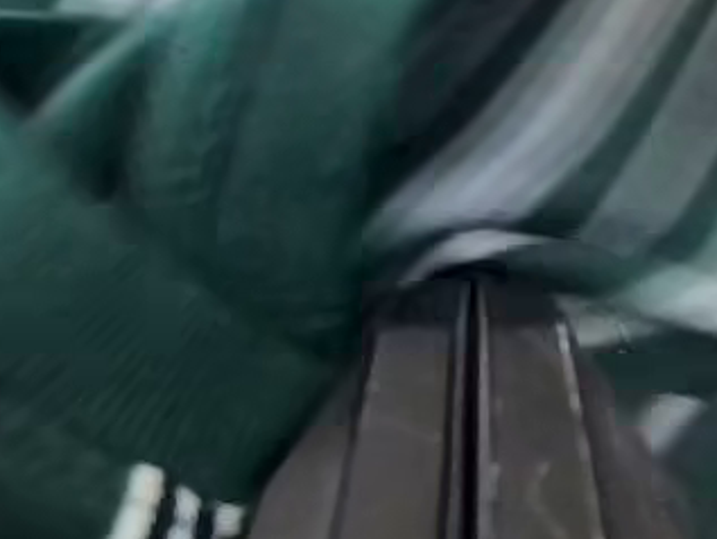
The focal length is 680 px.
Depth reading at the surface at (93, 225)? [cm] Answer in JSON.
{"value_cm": 7.9}
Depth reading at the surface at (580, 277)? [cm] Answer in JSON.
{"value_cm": 8.5}
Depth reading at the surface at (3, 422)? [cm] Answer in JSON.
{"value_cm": 7.5}
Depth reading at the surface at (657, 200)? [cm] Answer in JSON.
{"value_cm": 9.1}
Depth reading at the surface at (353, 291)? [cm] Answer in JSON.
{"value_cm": 8.2}
